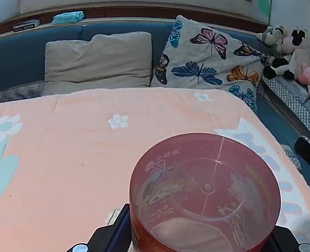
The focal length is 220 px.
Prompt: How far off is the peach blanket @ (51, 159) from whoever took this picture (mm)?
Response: 325 millimeters

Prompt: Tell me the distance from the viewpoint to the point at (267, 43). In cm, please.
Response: 118.2 centimeters

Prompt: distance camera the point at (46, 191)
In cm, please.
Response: 27.5 centimeters

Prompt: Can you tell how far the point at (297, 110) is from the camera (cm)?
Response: 93.3 centimeters

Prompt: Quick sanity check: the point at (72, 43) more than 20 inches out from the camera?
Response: Yes

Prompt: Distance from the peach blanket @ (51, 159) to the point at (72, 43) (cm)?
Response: 92.2 centimeters

